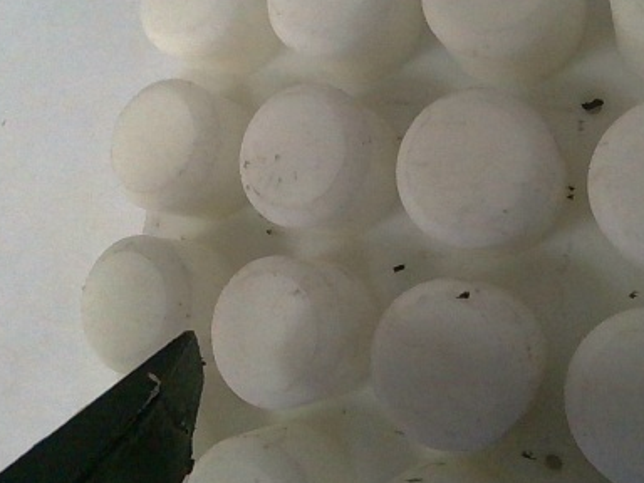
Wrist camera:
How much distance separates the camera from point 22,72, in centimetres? 20.1
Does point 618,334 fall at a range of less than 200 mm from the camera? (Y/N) Y
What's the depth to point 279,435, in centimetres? 11.5
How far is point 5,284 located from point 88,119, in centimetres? 5.0
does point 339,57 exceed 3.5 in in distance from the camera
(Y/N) Y
